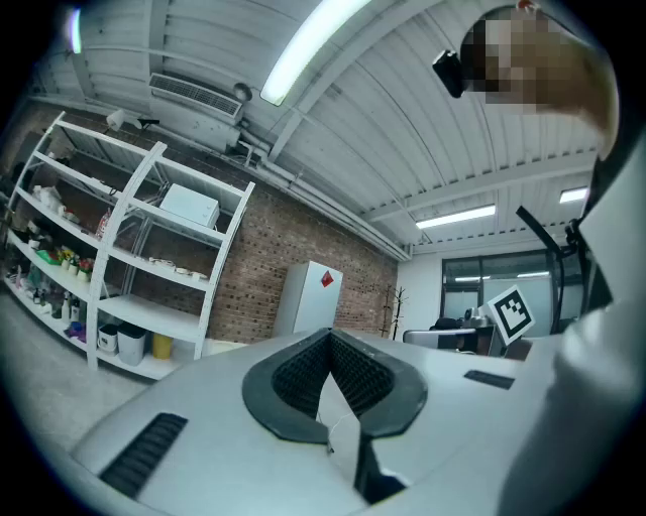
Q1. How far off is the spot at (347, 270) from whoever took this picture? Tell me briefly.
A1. Approximately 284 cm.

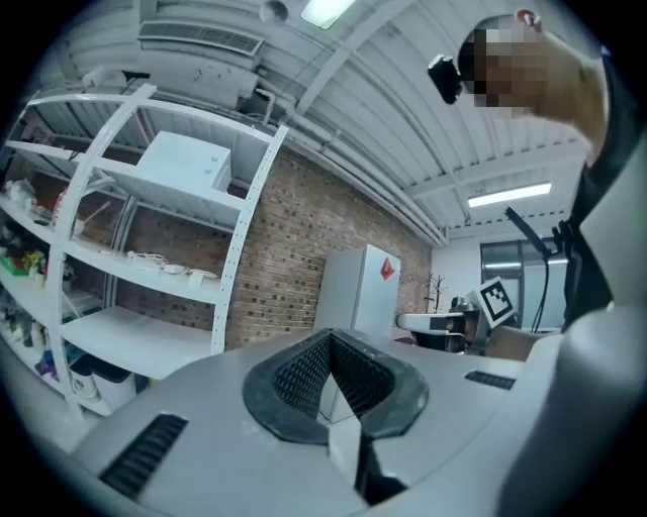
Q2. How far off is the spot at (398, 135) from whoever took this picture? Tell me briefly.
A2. Approximately 139 cm.

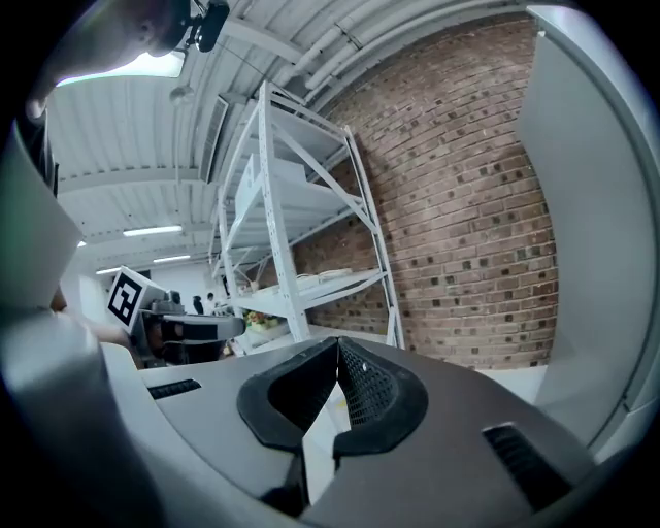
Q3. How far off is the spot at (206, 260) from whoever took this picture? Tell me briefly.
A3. Approximately 558 cm.

